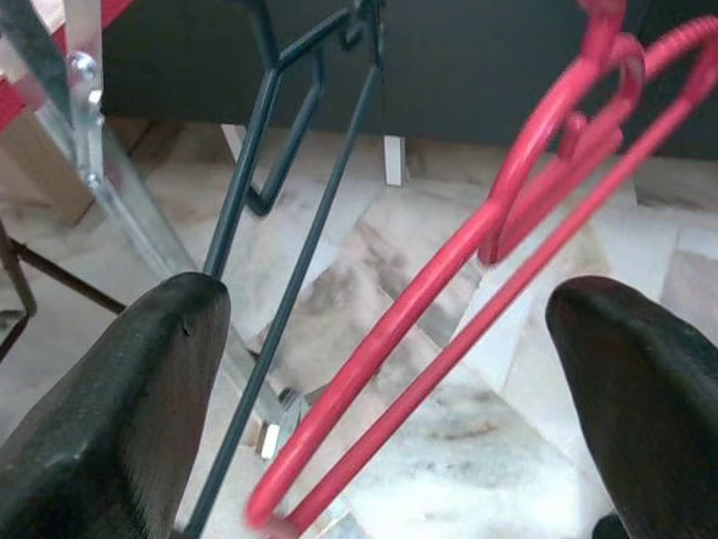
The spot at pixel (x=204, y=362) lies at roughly 88 mm from the camera.
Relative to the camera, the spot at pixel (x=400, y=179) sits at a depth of 1116 mm.
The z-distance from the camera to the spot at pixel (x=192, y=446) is 85 mm.
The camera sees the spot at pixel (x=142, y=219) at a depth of 334 mm.
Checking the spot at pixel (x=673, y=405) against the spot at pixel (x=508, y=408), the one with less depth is the spot at pixel (x=673, y=405).
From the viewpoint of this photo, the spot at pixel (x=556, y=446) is 796 mm away.
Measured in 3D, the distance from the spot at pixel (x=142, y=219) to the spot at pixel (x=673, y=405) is 330 mm.
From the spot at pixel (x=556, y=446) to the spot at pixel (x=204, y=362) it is 829 mm.
